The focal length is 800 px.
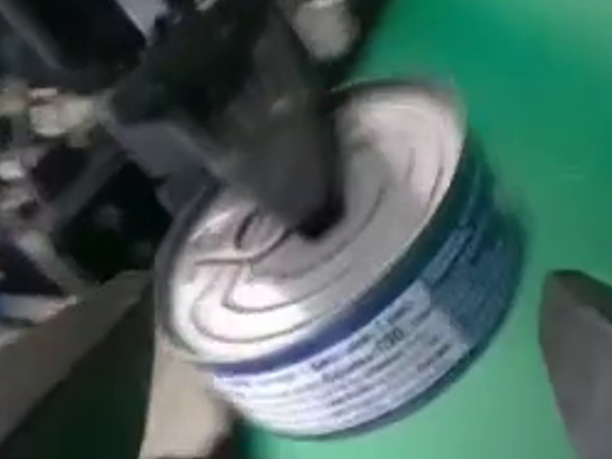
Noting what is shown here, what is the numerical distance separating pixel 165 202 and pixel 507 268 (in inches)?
5.70

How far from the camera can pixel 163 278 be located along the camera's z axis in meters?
0.194

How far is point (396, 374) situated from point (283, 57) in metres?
0.087

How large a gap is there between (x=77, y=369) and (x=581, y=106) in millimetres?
377

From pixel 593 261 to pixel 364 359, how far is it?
0.846 feet

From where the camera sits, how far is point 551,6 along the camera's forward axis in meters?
0.442

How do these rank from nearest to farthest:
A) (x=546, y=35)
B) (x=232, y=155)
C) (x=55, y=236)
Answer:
(x=232, y=155), (x=55, y=236), (x=546, y=35)

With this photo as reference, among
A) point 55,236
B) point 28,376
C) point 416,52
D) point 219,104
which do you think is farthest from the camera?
point 416,52

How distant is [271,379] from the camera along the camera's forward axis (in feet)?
0.522

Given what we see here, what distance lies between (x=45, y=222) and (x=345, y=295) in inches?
5.33

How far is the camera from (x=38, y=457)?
0.068 meters

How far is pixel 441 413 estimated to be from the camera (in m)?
0.462

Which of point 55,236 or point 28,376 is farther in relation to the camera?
point 55,236

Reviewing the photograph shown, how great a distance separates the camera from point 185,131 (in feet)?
0.674

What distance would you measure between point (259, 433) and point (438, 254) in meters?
0.550

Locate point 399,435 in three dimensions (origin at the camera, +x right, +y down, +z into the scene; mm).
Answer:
(56, 124, 495)

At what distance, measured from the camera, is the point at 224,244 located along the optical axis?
0.188 metres

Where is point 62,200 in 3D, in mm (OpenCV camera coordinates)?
(-78, -10, 254)

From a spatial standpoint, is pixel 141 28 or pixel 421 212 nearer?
pixel 421 212

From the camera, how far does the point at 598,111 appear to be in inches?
15.60

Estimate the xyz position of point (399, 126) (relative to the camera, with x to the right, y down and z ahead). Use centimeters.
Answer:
(2.0, -2.3, 17.4)

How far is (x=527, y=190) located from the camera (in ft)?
1.420

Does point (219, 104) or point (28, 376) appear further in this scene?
point (219, 104)
